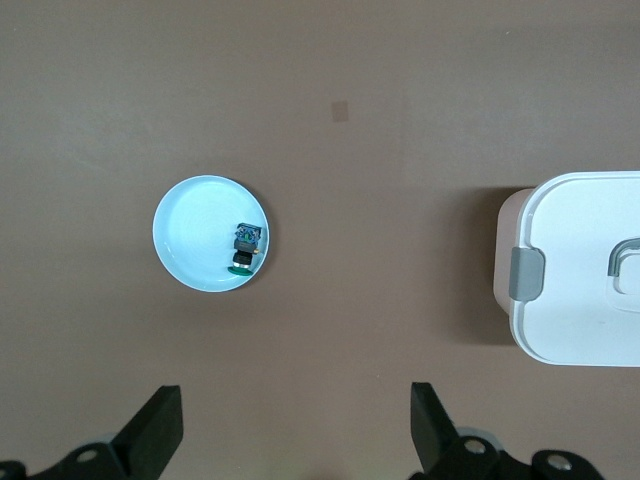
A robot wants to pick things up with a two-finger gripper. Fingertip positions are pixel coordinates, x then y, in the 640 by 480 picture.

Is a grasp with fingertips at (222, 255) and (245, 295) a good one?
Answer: Yes

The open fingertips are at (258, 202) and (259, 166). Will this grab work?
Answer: No

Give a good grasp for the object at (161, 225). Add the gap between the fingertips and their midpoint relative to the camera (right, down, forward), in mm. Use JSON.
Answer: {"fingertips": [[226, 242], [274, 265]], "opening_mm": 85, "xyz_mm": [-115, 15, 616]}

